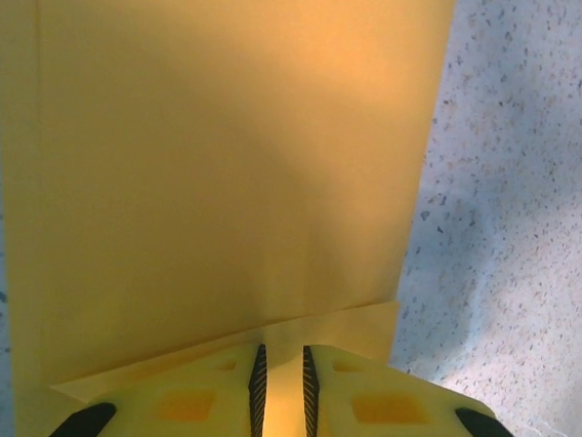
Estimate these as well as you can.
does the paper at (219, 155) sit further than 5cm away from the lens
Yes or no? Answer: yes
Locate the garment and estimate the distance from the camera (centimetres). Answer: I can't find the garment in this picture.
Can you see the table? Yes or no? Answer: yes
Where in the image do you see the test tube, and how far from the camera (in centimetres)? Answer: I don't see any test tube in this image.
